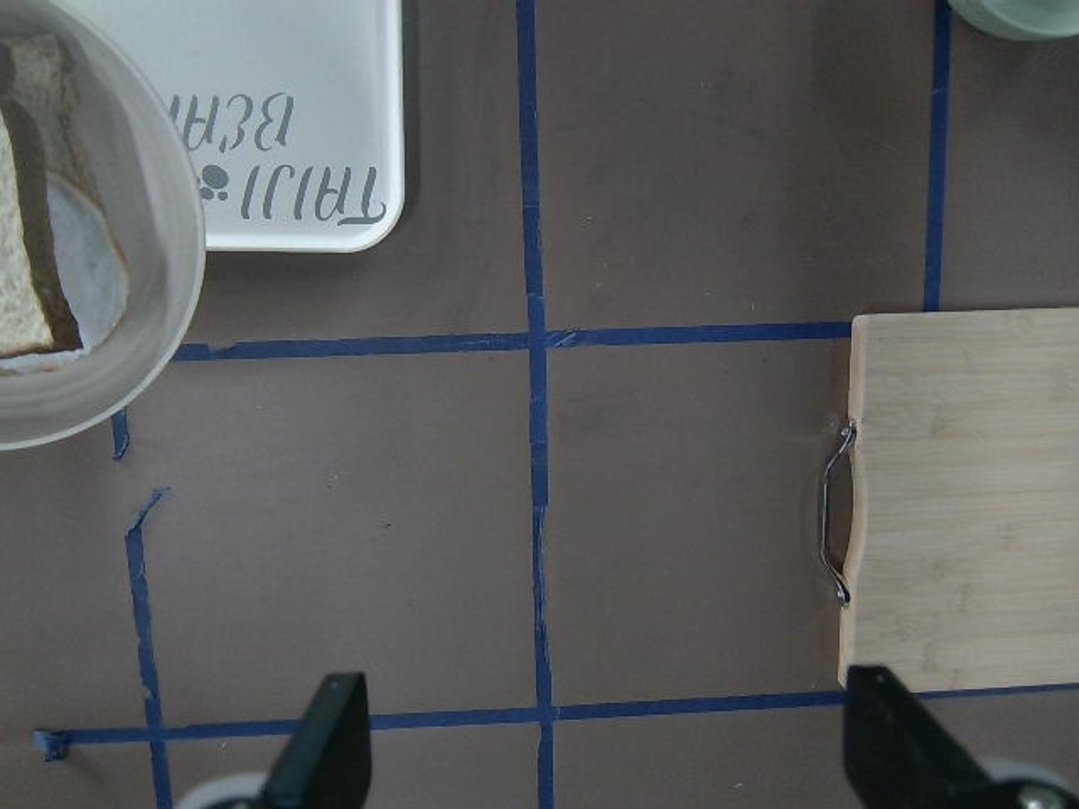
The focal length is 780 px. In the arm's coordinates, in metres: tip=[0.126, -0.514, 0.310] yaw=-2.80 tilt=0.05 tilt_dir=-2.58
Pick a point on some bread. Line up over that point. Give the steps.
Bread: at (36, 312)
Going straight down, the gripper lands at: (539, 449)
Offset right in the picture ≈ -0.189 m
Offset up in the picture ≈ 0.082 m
Picture right, in the arm's axes = (cos(yaw), sin(yaw)) = (cos(-2.80), sin(-2.80)) = (-0.942, -0.335)
Picture up, in the arm's axes = (-sin(yaw), cos(yaw)) = (0.335, -0.942)
Move = offset right · picture right + offset up · picture up = -0.189 · (-0.942, -0.335) + 0.082 · (0.335, -0.942) = (0.206, -0.014) m
New position = tip + move = (0.126, -0.514) + (0.206, -0.014) = (0.332, -0.528) m
Length of the move = √(0.206² + (-0.014)²) = 0.206 m
Lined up before the move (within 0.02 m)? 0.206 ≥ 0.02, so no
